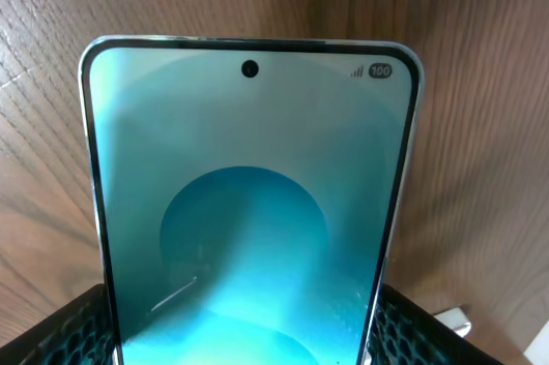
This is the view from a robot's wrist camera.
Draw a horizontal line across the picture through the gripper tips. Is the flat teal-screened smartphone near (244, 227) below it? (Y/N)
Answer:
N
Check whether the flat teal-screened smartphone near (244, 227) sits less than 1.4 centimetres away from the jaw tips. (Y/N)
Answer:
N
